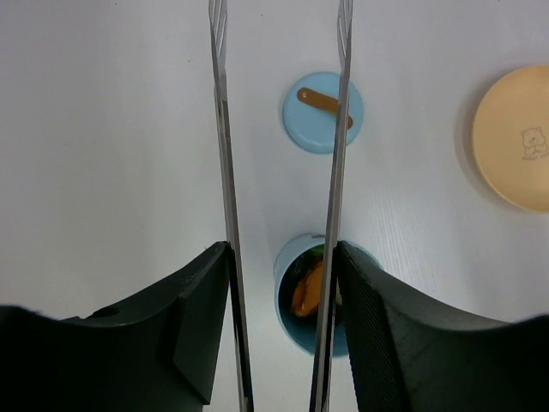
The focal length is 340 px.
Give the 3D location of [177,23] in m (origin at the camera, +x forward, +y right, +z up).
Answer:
(0.465, -0.143, 0.256)

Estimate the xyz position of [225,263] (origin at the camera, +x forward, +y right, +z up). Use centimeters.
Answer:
(13.6, -2.2, -2.3)

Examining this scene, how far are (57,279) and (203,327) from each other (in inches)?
17.41

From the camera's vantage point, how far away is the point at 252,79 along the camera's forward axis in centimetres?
46.3

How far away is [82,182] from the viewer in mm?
451

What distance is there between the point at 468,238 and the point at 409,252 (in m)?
0.086

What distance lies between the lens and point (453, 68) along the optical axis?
0.469 m

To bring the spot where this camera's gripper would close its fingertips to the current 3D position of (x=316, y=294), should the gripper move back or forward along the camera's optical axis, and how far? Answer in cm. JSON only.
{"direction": "forward", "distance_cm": 20.4}

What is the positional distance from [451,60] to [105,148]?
1.631ft

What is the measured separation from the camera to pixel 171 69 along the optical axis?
1.513 feet

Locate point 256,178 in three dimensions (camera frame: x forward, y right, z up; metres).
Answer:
(0.456, -0.031, 0.039)

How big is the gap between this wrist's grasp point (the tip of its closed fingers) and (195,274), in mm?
52

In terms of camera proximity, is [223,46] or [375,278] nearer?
[375,278]

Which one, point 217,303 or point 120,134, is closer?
point 217,303

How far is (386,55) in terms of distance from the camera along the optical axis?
468mm

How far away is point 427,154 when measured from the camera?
0.462 meters

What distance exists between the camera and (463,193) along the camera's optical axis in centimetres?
46.1

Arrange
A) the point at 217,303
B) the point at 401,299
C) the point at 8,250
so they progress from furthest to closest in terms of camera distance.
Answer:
the point at 8,250, the point at 217,303, the point at 401,299

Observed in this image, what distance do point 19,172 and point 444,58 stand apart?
610 millimetres

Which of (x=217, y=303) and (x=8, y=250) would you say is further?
(x=8, y=250)

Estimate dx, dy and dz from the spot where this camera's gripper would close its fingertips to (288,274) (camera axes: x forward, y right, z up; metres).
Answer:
(0.222, 0.010, -0.056)

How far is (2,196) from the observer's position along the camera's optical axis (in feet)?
1.473

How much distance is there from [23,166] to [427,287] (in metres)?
0.575

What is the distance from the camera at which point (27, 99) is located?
0.456 m

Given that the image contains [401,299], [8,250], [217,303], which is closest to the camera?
[401,299]

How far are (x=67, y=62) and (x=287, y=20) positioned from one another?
312mm

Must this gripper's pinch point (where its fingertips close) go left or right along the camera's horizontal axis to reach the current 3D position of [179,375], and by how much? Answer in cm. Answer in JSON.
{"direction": "left", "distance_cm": 2.5}
